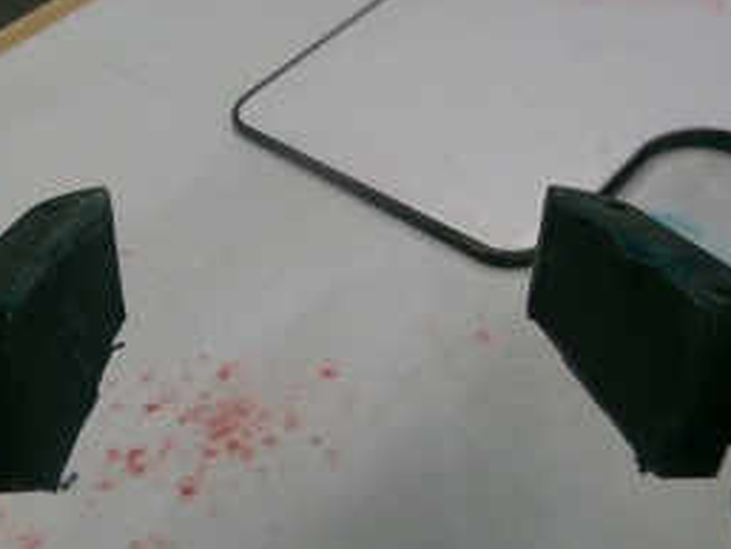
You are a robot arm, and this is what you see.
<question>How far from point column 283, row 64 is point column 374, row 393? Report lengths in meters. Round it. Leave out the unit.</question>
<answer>0.19</answer>
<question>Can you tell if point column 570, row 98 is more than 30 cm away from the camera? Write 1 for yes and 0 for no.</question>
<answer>0</answer>
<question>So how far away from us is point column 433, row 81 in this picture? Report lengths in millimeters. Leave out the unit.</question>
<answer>259</answer>
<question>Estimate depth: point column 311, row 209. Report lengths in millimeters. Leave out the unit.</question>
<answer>226</answer>
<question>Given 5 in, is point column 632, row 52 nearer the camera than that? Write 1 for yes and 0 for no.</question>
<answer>0</answer>
